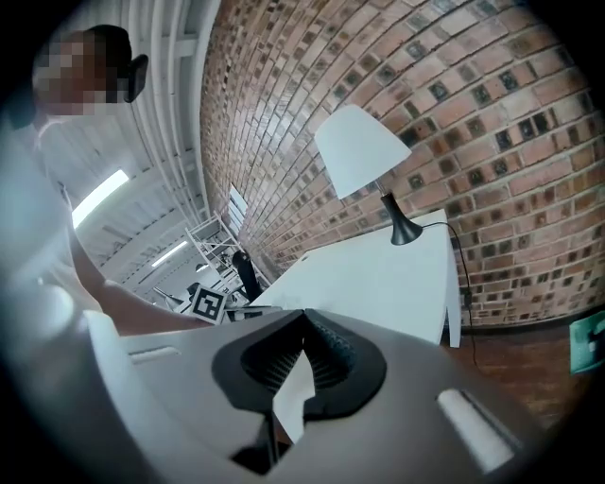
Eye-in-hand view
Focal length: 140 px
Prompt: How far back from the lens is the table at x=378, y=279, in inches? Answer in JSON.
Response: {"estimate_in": 11.9}

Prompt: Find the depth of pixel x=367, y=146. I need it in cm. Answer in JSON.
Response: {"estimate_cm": 23.8}

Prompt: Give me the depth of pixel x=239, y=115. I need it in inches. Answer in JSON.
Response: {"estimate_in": 25.6}

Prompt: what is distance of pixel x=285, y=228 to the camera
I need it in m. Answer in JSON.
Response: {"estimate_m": 1.040}

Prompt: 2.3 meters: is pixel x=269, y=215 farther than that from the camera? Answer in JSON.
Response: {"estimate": false}

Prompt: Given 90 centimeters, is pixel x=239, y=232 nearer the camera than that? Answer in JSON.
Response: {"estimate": false}

